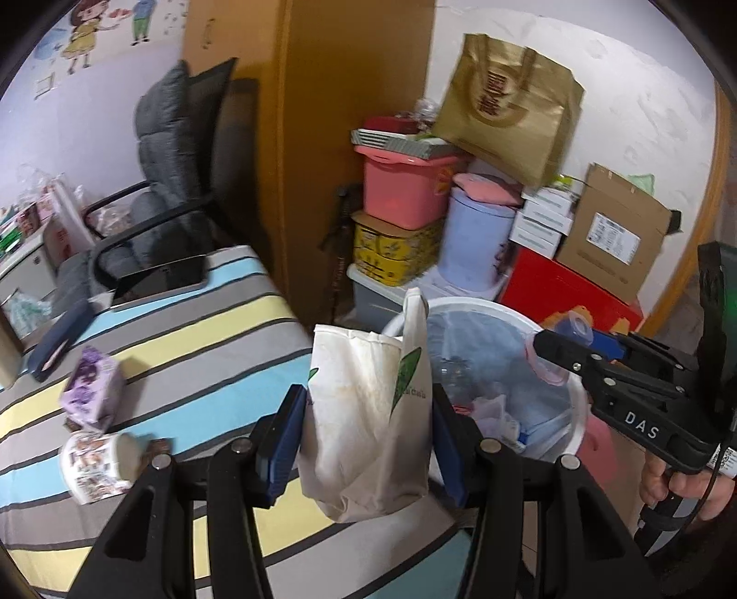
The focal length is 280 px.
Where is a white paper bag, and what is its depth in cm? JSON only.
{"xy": [364, 452], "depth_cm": 9.3}
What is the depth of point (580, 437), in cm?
19.4
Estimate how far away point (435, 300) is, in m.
0.329
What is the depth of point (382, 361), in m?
0.101
